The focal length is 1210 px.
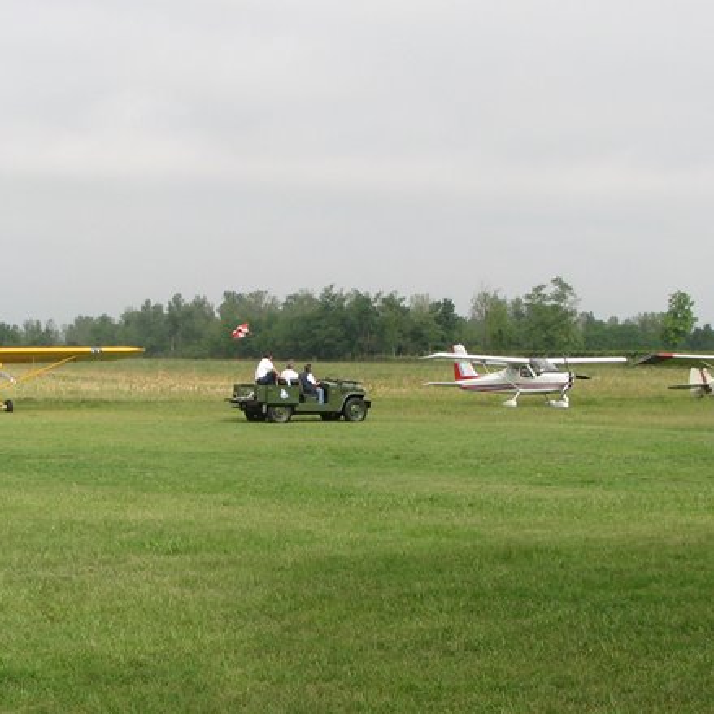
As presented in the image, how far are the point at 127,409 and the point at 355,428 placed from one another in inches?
473

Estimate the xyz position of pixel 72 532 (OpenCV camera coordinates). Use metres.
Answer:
(-2.40, 1.48, 10.22)

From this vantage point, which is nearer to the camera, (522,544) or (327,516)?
(522,544)

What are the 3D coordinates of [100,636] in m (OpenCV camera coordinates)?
(-1.35, 1.47, 6.35)

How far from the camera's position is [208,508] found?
39.6 feet

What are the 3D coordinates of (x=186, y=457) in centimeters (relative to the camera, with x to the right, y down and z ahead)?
(-262, 155, 1864)

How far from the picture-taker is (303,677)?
5513mm

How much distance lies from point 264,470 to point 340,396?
48.9 feet

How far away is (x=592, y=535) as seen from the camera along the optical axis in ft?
32.8

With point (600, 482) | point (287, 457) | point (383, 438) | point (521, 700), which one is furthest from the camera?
point (383, 438)

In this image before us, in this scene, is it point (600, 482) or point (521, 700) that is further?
point (600, 482)

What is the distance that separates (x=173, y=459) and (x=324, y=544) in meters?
8.99

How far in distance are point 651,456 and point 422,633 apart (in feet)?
42.9

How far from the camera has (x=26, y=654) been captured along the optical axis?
5.96m

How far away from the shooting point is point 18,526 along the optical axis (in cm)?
1056

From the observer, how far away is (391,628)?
6.48m

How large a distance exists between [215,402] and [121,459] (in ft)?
78.4

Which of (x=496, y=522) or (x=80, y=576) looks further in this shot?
(x=496, y=522)

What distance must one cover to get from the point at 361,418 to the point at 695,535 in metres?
21.7

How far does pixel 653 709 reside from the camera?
4.93 metres

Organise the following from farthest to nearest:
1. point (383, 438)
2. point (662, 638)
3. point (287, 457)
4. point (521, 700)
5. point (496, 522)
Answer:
point (383, 438), point (287, 457), point (496, 522), point (662, 638), point (521, 700)

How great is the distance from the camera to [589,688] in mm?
5264

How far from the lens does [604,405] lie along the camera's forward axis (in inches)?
1650
